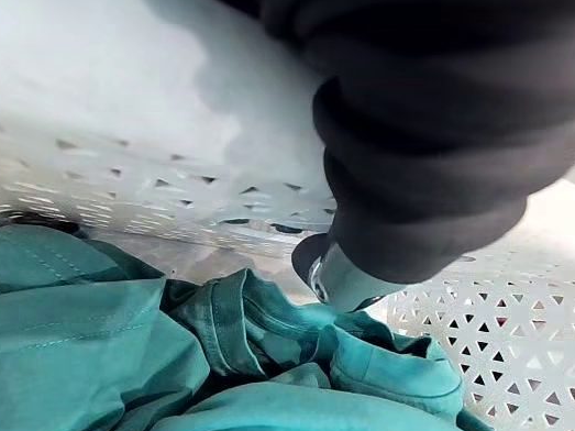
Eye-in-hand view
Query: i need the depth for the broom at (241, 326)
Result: not in this picture
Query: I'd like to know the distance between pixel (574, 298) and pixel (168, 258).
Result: about 22.2 cm
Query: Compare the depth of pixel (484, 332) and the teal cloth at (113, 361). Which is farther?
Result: pixel (484, 332)
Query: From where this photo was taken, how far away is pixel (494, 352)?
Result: about 18.5 cm
